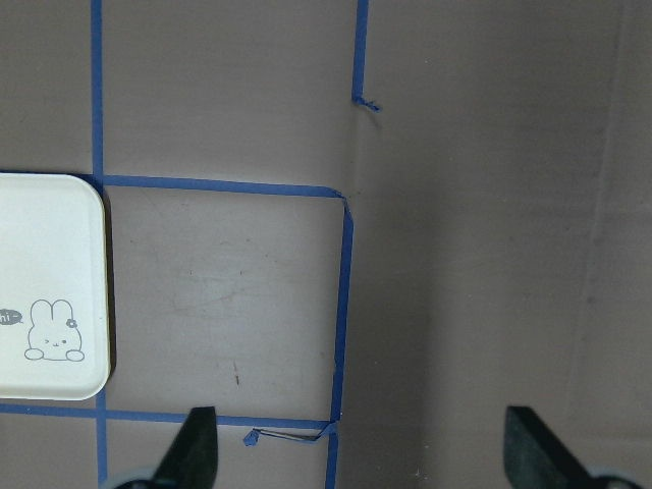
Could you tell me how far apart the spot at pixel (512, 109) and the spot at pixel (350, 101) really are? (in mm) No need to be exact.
The distance is about 151 millimetres.
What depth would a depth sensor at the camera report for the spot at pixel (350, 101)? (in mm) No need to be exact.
Roughly 438 millimetres.
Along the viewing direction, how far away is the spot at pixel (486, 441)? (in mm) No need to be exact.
493 millimetres from the camera.
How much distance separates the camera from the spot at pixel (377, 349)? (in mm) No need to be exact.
Maybe 476 millimetres.
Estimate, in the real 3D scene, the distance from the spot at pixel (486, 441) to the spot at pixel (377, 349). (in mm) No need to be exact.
153 millimetres
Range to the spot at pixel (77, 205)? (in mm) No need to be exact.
449 millimetres, roughly.
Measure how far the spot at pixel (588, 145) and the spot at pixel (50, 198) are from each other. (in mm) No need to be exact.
Looks like 512 millimetres.
